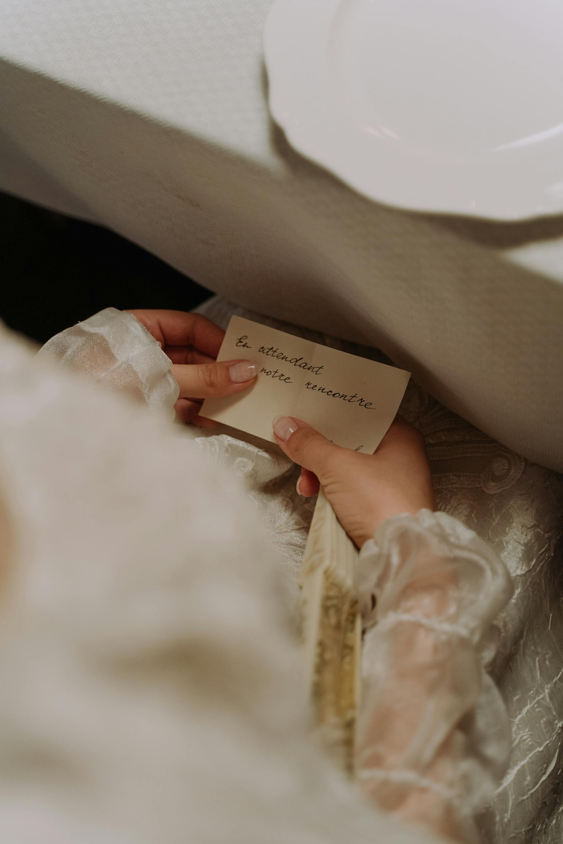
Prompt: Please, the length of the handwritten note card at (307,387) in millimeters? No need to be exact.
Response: ~98mm

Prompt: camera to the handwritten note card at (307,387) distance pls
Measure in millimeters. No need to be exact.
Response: ~333mm

